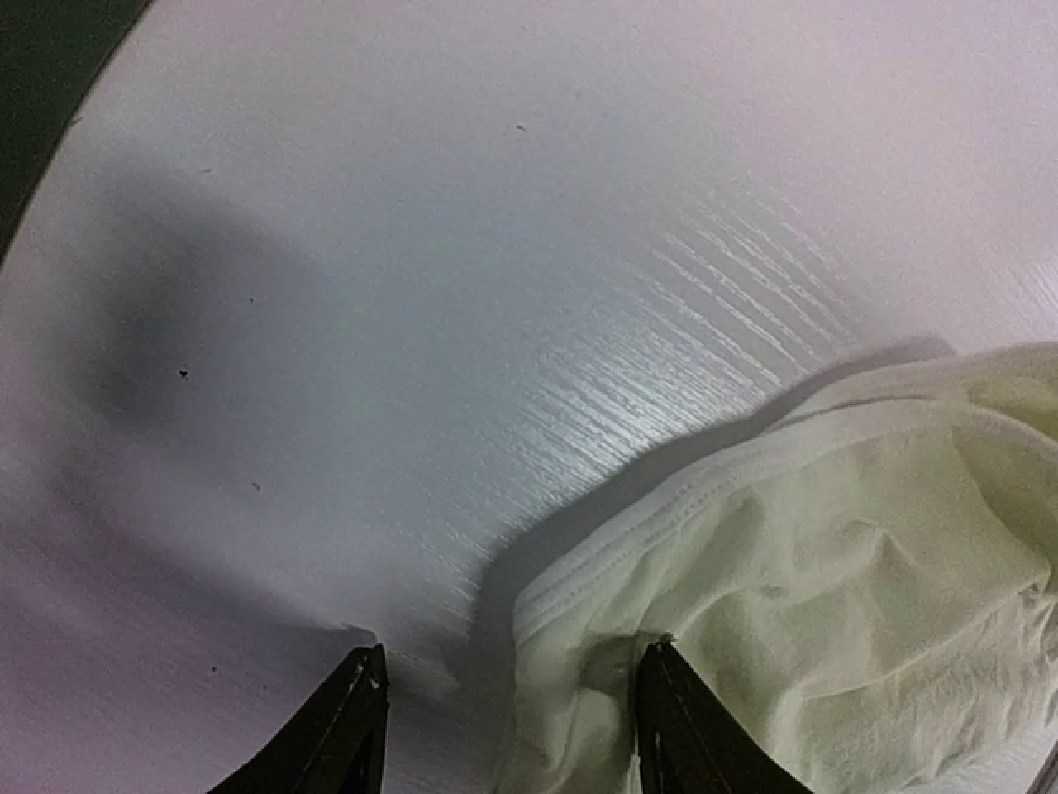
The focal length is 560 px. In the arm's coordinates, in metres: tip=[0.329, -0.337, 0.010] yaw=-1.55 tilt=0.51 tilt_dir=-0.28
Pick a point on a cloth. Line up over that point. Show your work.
Cloth: at (847, 569)
Where the gripper would land: (507, 666)
Error right in the picture ≈ 0.076 m
Error up in the picture ≈ 0.012 m
Picture right, in the arm's axes = (cos(yaw), sin(yaw)) = (cos(-1.55), sin(-1.55)) = (0.021, -1.000)
Picture up, in the arm's axes = (-sin(yaw), cos(yaw)) = (1.000, 0.021)
Move = error right · picture right + error up · picture up = 0.076 · (0.021, -1.000) + 0.012 · (1.000, 0.021) = (0.014, -0.076) m
Goal = tip + move = (0.329, -0.337) + (0.014, -0.076) = (0.343, -0.413) m
Distance to move = √(0.014² + (-0.076)²) = 0.077 m
Lined up before the move (within 0.02 m)? 0.077 ≥ 0.02, so no
